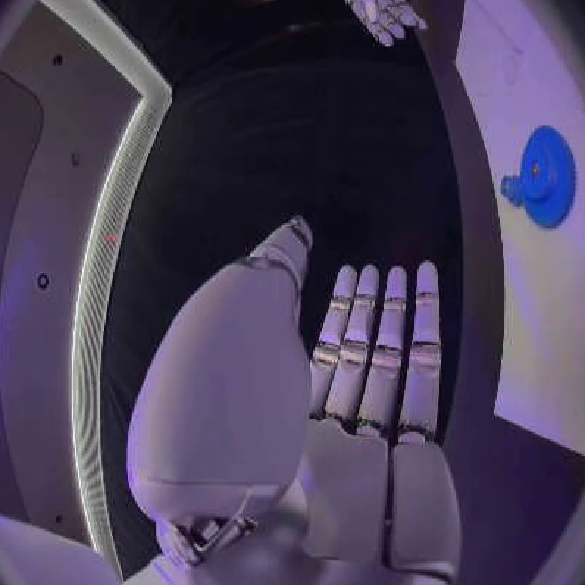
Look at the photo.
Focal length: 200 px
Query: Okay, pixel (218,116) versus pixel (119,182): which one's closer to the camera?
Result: pixel (218,116)
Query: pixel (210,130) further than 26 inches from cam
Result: Yes.
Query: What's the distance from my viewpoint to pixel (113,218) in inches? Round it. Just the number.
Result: 39
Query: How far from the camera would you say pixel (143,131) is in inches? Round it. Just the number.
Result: 41
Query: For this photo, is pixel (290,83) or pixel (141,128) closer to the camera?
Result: pixel (290,83)
